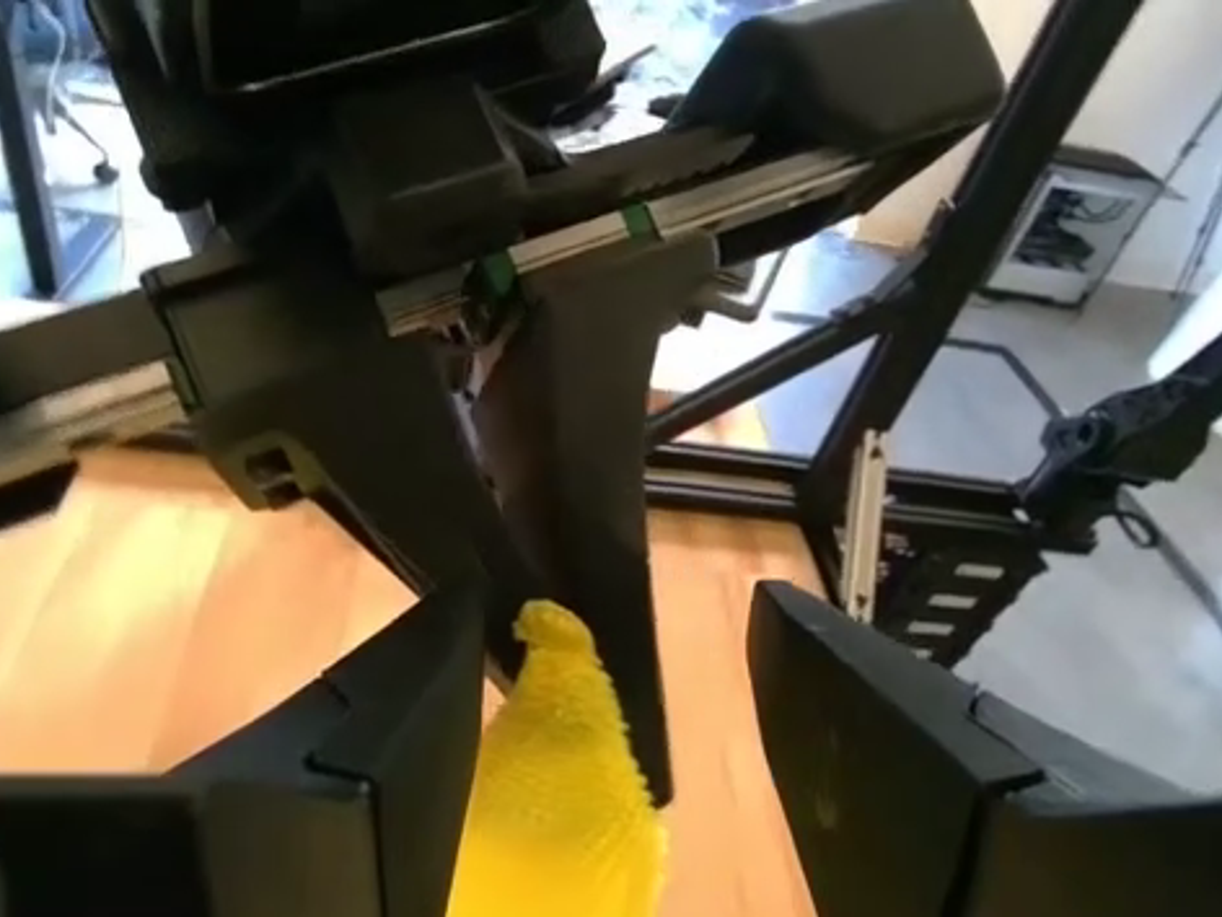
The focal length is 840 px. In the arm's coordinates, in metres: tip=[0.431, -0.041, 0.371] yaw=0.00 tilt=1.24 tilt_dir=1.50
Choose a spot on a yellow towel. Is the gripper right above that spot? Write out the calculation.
Yellow towel: pixel (563, 830)
Spot straight below the gripper: (617, 649)
Offset right in the picture ≈ -0.004 m
Offset up in the picture ≈ -0.017 m
Picture right, in the arm's axes = (cos(yaw), sin(yaw)) = (cos(0.00), sin(0.00)) = (1.000, 0.000)
Picture up, in the arm's axes = (-sin(yaw), cos(yaw)) = (0.000, 1.000)
Move = offset right × picture right + offset up × picture up = -0.004 × (1.000, 0.000) + (-0.017) × (0.000, 1.000) = (-0.004, -0.017) m
Target = tip + move = (0.431, -0.041) + (-0.004, -0.017) = (0.427, -0.058) m
Length of the move = √((-0.004)² + (-0.017)²) = 0.017 m
Lined up (within 0.02 m)? 0.017 < 0.02, so yes
